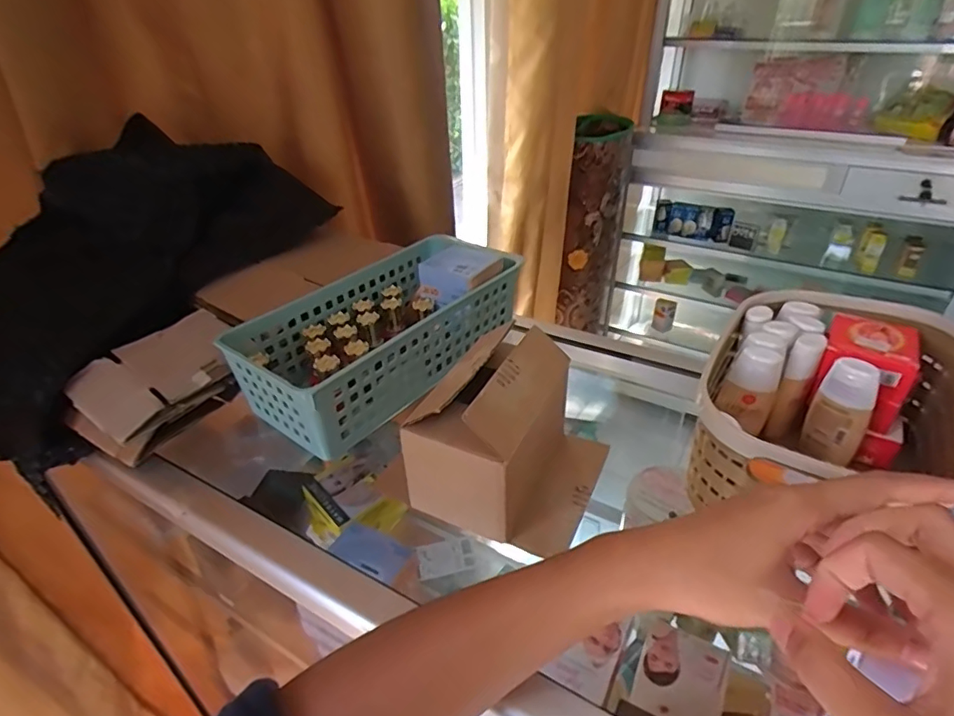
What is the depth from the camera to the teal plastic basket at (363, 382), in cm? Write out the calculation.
Opposite edges: (251, 409), (522, 264)
Actual span across the line of sight ≈ 30.3 cm
Span in the image = √((522 - 251)² + (409 - 264)²) = 307 px
Focal length ≈ 530 px
Distance from the camera = focal length × actual span / span in the image = 530 × 30.3 / 307 = 52.3 cm
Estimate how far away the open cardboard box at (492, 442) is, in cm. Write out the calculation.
Opposite edges: (536, 327), (536, 555)
Actual span across the line of sight ≈ 17.1 cm
Span in the image = 555 - 327 = 228 px
Distance from the camera = focal length × actual span / span in the image = 530 × 17.1 / 228 = 39.8 cm
